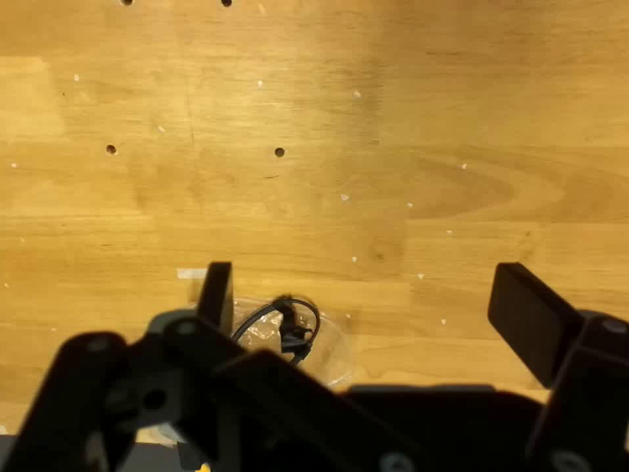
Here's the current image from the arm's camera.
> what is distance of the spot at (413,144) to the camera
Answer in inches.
17.3
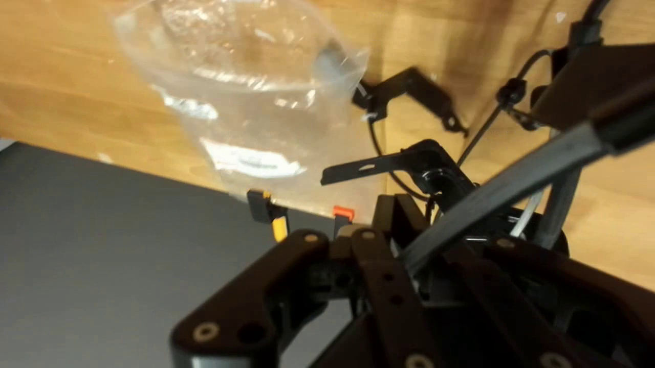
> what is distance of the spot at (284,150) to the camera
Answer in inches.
17.7
